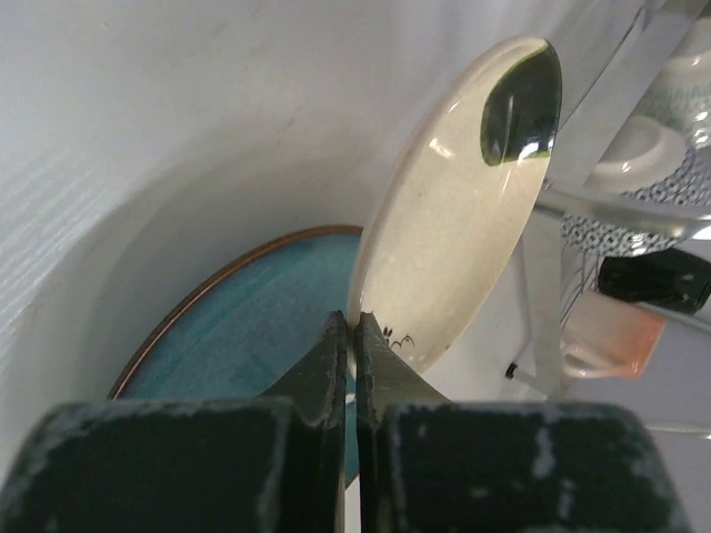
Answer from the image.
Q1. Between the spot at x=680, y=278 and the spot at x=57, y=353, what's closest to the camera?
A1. The spot at x=57, y=353.

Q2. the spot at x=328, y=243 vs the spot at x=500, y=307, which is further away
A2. The spot at x=500, y=307.

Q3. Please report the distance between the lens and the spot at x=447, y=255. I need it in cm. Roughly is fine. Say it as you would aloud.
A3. Nineteen centimetres.

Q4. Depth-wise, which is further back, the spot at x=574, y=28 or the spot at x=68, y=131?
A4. The spot at x=574, y=28.

